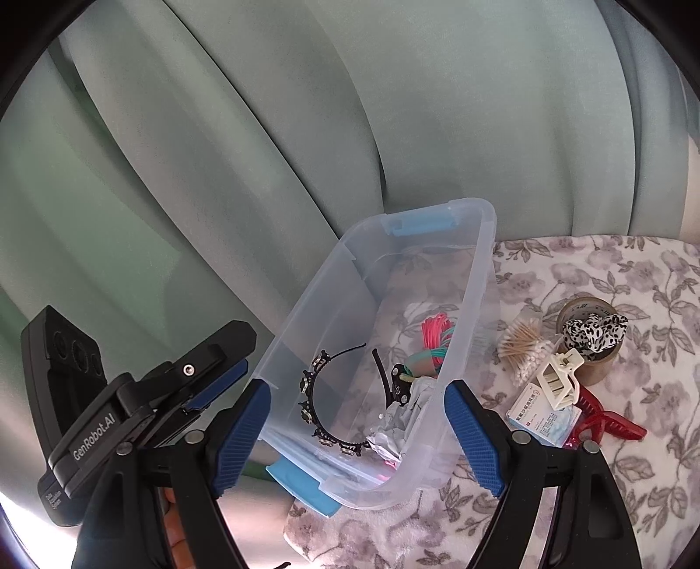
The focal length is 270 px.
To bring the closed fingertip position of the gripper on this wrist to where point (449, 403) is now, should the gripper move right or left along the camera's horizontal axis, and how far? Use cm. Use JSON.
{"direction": "right", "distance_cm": 4.0}

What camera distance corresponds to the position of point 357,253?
36.7cm

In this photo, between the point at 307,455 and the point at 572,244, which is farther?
the point at 572,244

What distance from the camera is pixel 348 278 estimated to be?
0.360 m

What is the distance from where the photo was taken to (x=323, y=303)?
32.9 cm

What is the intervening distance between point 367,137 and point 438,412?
33.7cm

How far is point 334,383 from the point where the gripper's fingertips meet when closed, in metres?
0.251

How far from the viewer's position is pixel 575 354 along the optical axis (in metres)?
0.191

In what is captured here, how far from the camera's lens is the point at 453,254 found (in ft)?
1.068

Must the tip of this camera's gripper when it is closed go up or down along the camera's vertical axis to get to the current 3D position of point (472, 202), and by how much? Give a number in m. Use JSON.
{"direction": "up", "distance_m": 0.149}

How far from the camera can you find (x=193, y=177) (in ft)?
0.791

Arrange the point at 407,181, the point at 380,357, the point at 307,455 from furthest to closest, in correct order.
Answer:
the point at 380,357, the point at 407,181, the point at 307,455

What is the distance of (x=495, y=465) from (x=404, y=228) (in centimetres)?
30.9

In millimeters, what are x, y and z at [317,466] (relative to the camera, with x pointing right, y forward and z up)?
(-26, 164, -111)

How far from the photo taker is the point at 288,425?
27.1 centimetres

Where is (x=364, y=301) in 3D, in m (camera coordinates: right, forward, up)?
(0.014, 0.396, 0.010)

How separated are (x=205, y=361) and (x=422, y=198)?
1.183 ft

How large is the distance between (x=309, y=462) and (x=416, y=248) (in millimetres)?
287

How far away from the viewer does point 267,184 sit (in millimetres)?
305

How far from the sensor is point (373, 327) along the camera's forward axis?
0.445 meters

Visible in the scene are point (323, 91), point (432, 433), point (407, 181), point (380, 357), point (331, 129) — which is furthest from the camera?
point (380, 357)

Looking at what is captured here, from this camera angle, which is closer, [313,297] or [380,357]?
[313,297]

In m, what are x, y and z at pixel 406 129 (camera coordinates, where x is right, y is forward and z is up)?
(0.063, 0.268, 0.215)

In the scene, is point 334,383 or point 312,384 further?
point 334,383

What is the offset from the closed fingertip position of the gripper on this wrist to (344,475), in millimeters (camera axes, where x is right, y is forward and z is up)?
(-8, 33, -80)

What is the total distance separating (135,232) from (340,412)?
38.3cm

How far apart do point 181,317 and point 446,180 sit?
41.4cm
